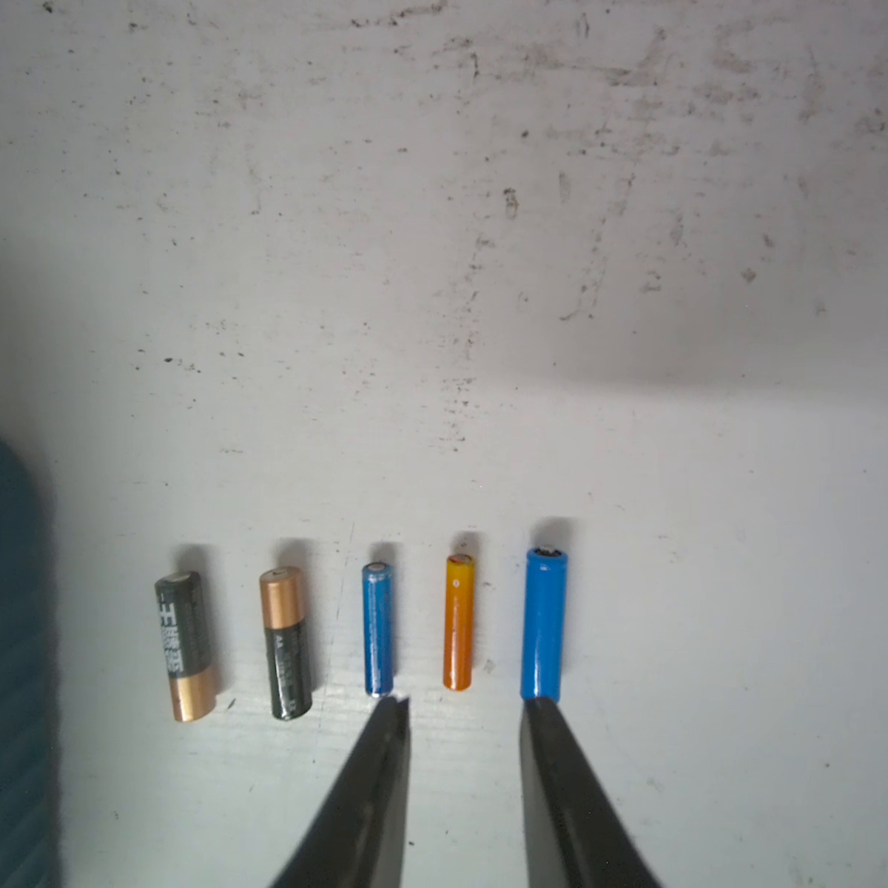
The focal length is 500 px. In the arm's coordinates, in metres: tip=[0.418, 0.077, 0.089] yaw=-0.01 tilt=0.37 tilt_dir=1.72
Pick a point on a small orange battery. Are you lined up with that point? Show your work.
Small orange battery: pixel (459, 565)
Going straight down, the gripper lands at: (468, 577)
Error right in the picture ≈ -0.003 m
Error up in the picture ≈ 0.004 m
Picture right, in the arm's axes = (cos(yaw), sin(yaw)) = (cos(-0.01), sin(-0.01)) = (1.000, -0.010)
Picture up, in the arm's axes = (-sin(yaw), cos(yaw)) = (0.010, 1.000)
Move = error right × picture right + error up × picture up = -0.003 × (1.000, -0.010) + 0.004 × (0.010, 1.000) = (-0.003, 0.004) m
New position = tip + move = (0.418, 0.077) + (-0.003, 0.004) = (0.415, 0.081) m
Length of the move = √((-0.003)² + 0.004²) = 0.005 m
Lined up (within 0.02 m)? 0.005 < 0.02, so yes
